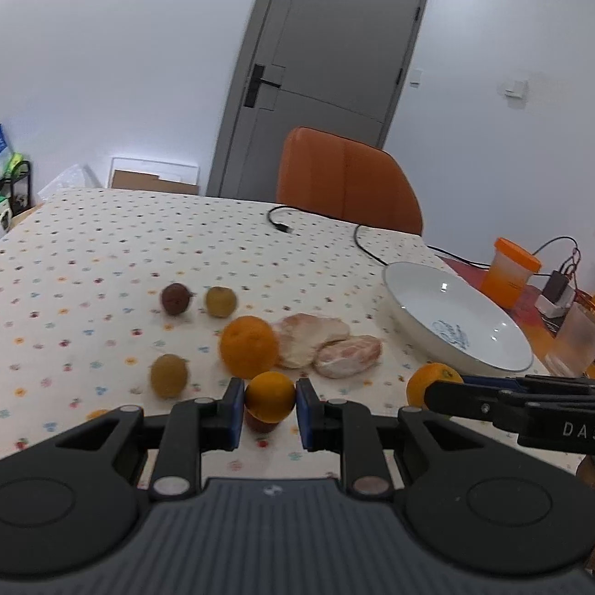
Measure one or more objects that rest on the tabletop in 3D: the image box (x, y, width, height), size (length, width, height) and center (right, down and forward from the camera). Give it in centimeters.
- brown round fruit: [151, 354, 38, 45]; [2.3, 1.8, 2.2]; [-7.8, 5.1, 19.5] cm

